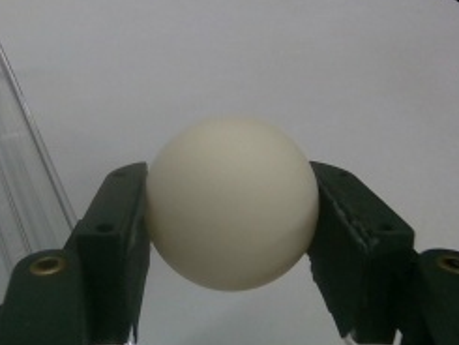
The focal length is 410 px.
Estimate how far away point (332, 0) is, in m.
0.441
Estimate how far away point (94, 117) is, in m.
0.256
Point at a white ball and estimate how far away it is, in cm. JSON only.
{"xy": [233, 199], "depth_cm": 6.8}
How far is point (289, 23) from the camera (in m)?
0.388
